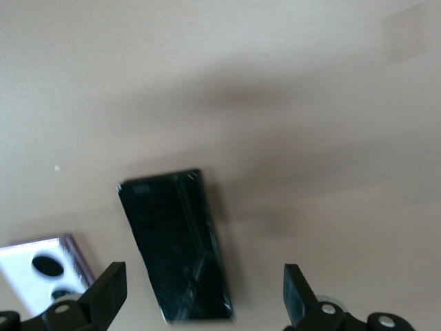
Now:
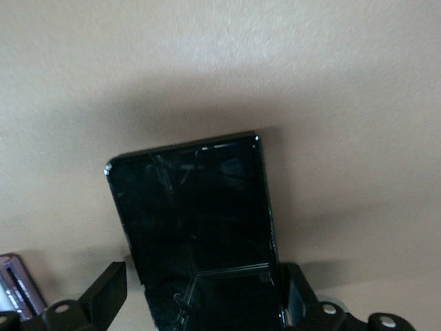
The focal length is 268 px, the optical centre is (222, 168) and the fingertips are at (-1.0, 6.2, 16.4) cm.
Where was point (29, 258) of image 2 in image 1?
[77, 237]
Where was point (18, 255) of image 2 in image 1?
[71, 234]
